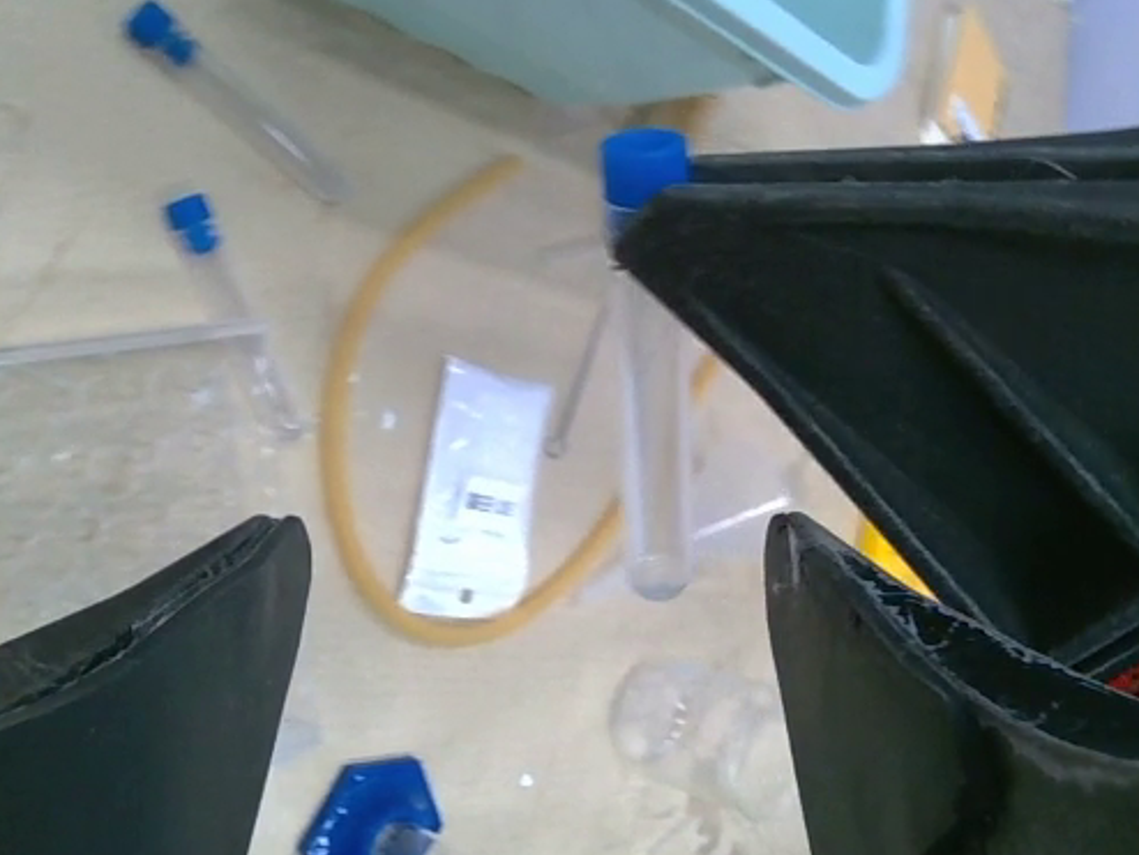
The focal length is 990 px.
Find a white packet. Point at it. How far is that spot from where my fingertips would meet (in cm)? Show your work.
Where the fingertips would meet: pixel (532, 536), depth ≈ 14.8 cm
White packet: pixel (480, 487), depth ≈ 38.8 cm
Forward = object depth − fingertip depth = 38.8 − 14.8 = 24.0 cm
Right of the fingertips ≈ -3.3 cm
Down from the fingertips ≈ 2.1 cm
Total distance = √(forward² + right² + down²) = √(24.0² + (-3.3)² + 2.1²) = 24.3 cm
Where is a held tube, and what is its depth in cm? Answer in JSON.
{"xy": [649, 381], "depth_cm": 17.7}
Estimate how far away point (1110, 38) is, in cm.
85.6
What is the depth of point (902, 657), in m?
0.09
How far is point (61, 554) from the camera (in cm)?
28.1
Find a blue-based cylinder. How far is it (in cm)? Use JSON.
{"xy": [379, 846], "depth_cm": 34.8}
